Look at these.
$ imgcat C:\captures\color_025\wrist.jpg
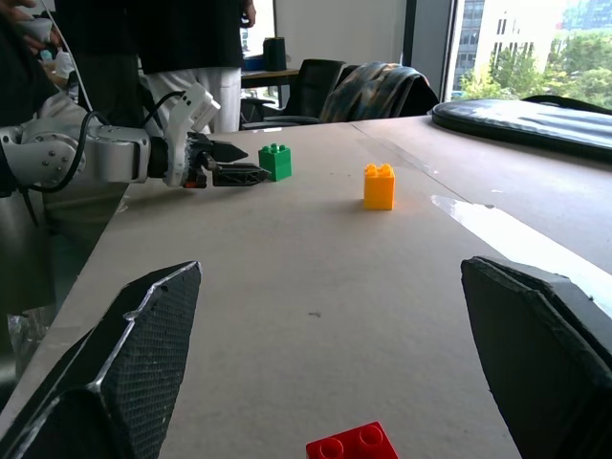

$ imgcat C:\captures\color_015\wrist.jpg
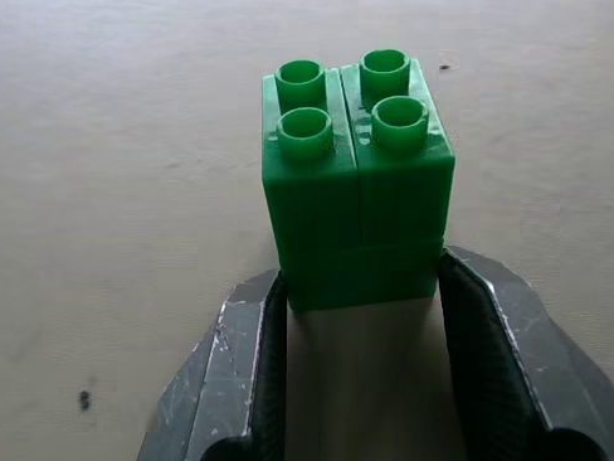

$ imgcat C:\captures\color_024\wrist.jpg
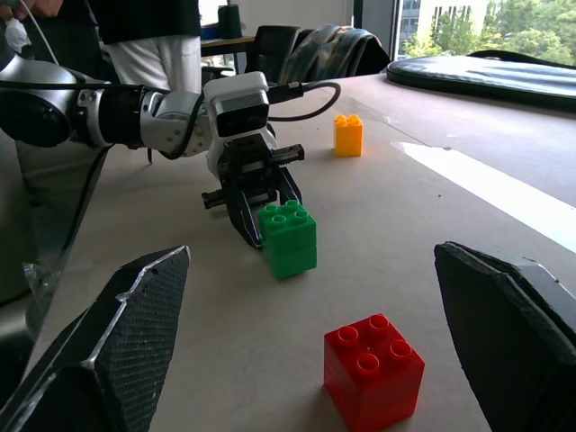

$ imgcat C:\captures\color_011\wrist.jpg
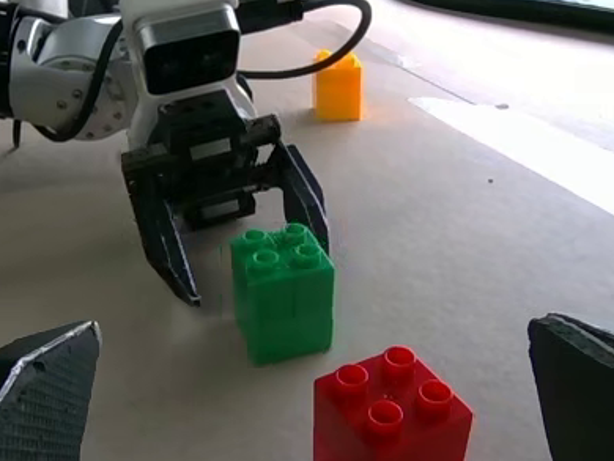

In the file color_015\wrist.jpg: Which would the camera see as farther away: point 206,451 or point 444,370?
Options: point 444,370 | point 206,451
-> point 444,370
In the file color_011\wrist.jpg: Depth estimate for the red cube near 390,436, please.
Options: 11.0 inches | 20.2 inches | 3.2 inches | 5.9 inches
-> 5.9 inches
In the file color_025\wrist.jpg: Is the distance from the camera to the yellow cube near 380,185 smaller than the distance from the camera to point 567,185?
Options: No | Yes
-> Yes
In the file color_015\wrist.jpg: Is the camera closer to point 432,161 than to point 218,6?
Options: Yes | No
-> Yes
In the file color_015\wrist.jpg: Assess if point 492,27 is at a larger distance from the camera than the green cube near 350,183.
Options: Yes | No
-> Yes
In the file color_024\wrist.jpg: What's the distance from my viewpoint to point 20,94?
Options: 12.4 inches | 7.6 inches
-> 12.4 inches
